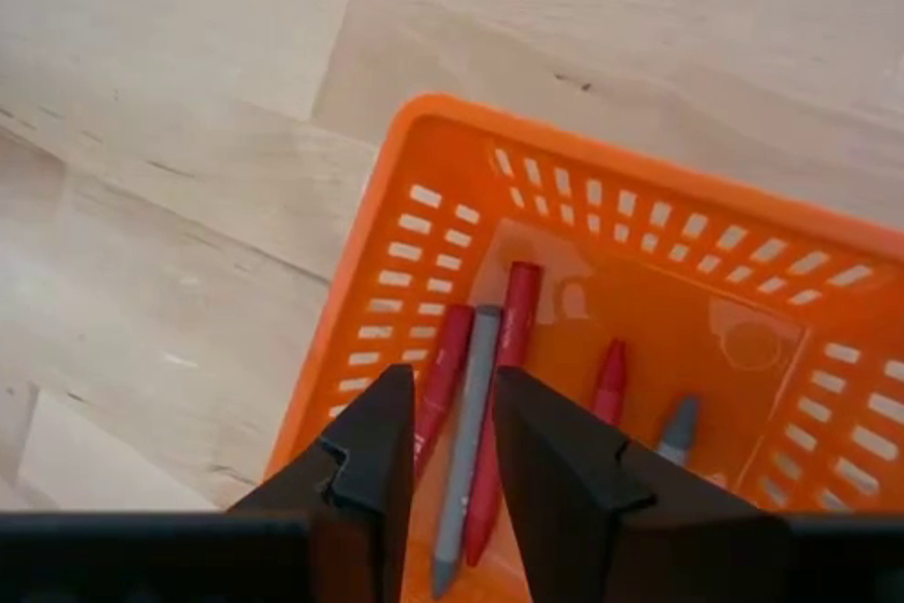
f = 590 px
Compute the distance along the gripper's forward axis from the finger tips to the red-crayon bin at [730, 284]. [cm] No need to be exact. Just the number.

4

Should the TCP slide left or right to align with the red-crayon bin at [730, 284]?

right

